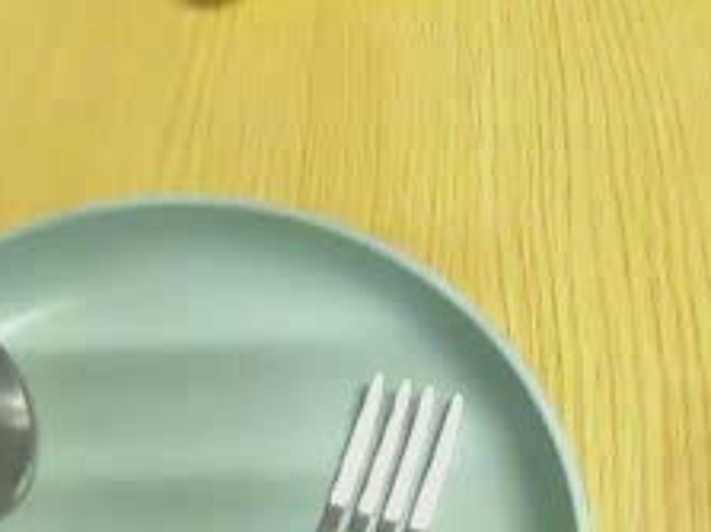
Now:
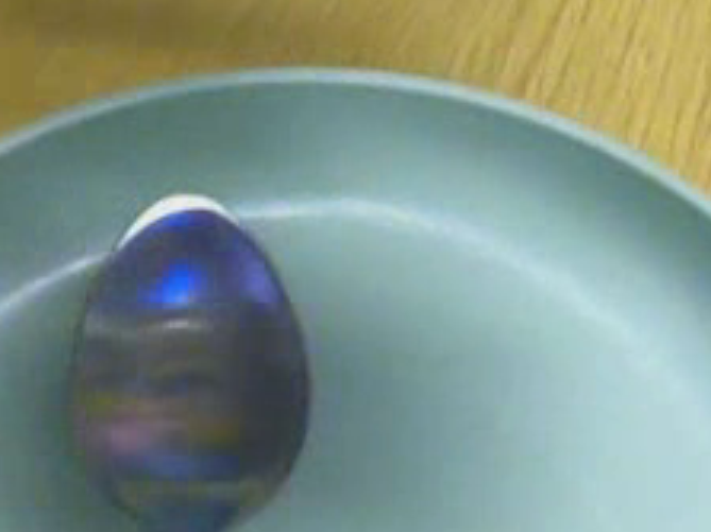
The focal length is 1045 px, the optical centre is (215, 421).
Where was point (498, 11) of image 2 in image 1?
[152, 146]
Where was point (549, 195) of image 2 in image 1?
[194, 255]
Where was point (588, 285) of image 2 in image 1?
[243, 300]
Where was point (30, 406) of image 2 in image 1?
out of view
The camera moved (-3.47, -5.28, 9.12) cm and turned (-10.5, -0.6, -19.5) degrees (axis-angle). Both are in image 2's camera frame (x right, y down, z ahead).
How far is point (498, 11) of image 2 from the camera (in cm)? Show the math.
Same point in image 1: (152, 146)
Lens distortion: too large to triangulate
Estimated depth ≈ 20.8 cm
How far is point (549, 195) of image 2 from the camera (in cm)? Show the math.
Same point in image 1: (194, 255)
Lens distortion: too large to triangulate
Estimated depth ≈ 17.0 cm
